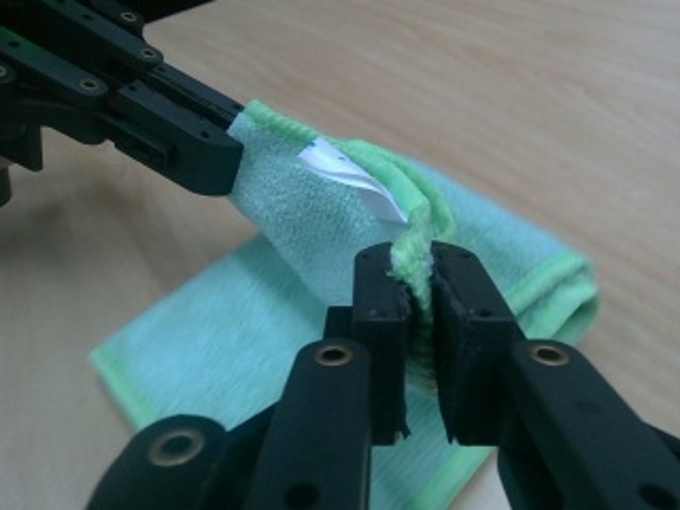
Query: Depth-wise, how much farther is pixel (617, 358) than pixel (585, 368), in mm? Reply in plain English.
Result: Looks like 77 mm.
Query: Depth-wise, how much farther is pixel (236, 392) than pixel (574, 362), in mm? Reply in plain English.
Result: Looks like 85 mm.
Query: Depth-wise, how much farther is pixel (98, 58) than pixel (211, 134), in mm? Reply in plain English.
Result: Looks like 24 mm.
Query: Estimate depth: pixel (224, 332). In mm, please. Reply in plain English.
Result: It's roughly 173 mm from the lens.
Query: How far is pixel (224, 332) away from pixel (617, 358), in mm? Reply in plain English.
Result: Around 134 mm.
Query: So how far is pixel (236, 392) from pixel (585, 368), in mm? Reply in plain English.
Result: Best guess: 113 mm.
Query: I need the actual distance from pixel (98, 58) to pixel (211, 134), not the on-screen one. In mm, please. Reply in plain English.
Result: Somewhere around 61 mm.
